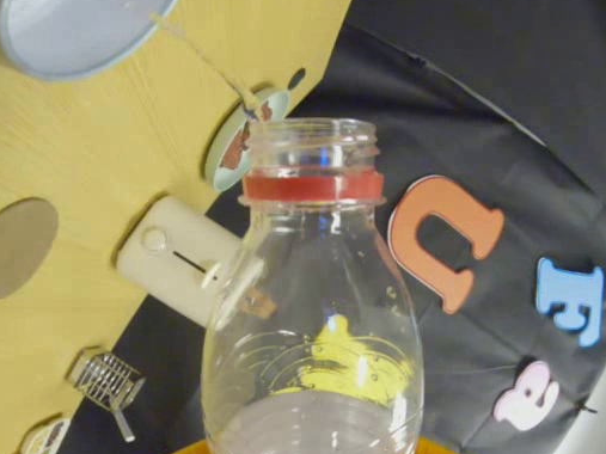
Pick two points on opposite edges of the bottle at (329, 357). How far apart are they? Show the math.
Physical span ≈ 5.7 cm
Endpoints: (203, 357), (421, 357)
Apparent span = 421 - 203 = 218 px
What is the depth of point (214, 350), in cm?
10.0
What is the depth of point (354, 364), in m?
0.090
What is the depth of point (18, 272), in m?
0.284
